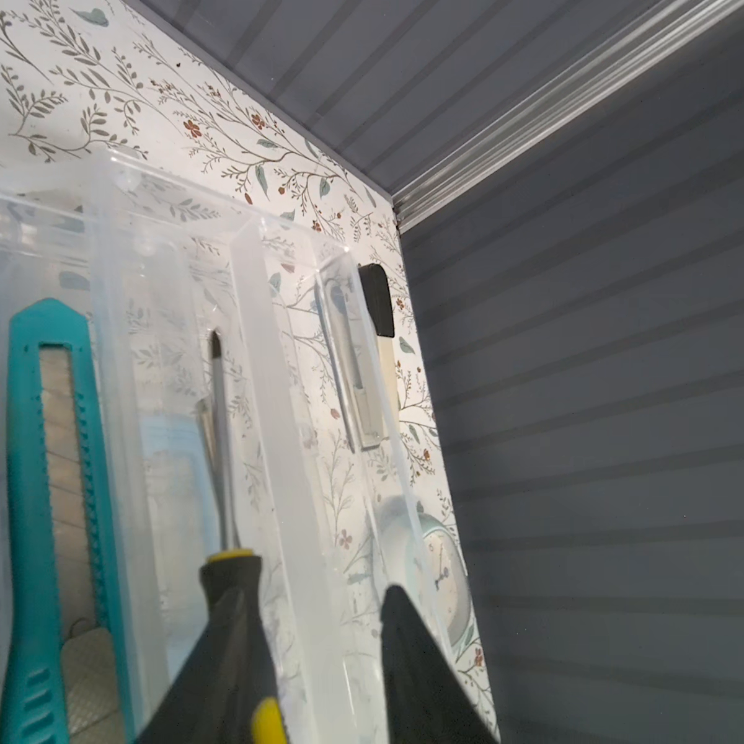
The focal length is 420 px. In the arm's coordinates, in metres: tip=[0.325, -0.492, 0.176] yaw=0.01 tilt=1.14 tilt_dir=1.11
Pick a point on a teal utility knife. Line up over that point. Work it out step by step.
Teal utility knife: at (52, 451)
Where the gripper would land: (158, 613)
Error right in the picture ≈ -0.042 m
Error up in the picture ≈ 0.043 m
Picture right, in the arm's axes = (cos(yaw), sin(yaw)) = (cos(0.01), sin(0.01)) = (1.000, 0.010)
Picture up, in the arm's axes = (-sin(yaw), cos(yaw)) = (-0.010, 1.000)
Move = error right × picture right + error up × picture up = -0.042 × (1.000, 0.010) + 0.043 × (-0.010, 1.000) = (-0.042, 0.043) m
New position = tip + move = (0.325, -0.492) + (-0.042, 0.043) = (0.283, -0.449) m
Length of the move = √((-0.042)² + 0.043²) = 0.060 m
Already lined up (within 0.02 m)? 0.060 ≥ 0.02, so no
